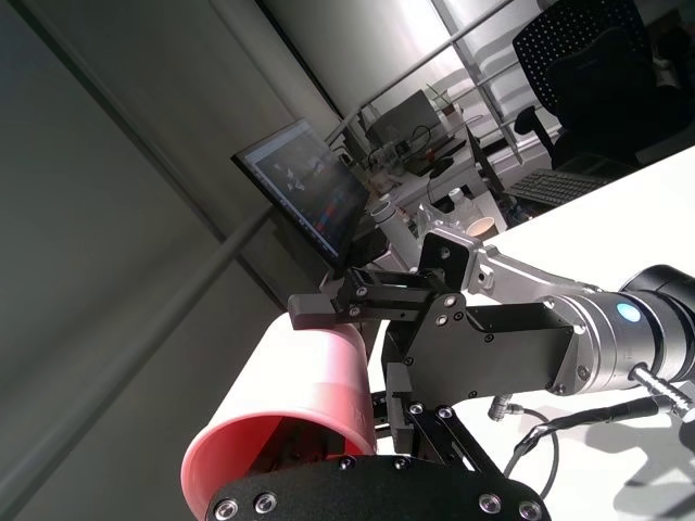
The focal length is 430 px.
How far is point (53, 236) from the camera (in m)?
0.930
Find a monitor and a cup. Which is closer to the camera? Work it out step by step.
Monitor: pixel (304, 195), depth ≈ 115.5 cm
Cup: pixel (300, 408), depth ≈ 12.2 cm
Compare the depths: 12.2 < 115.5
Closer to the camera: cup
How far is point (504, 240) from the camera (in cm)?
73.1
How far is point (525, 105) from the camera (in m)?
2.771
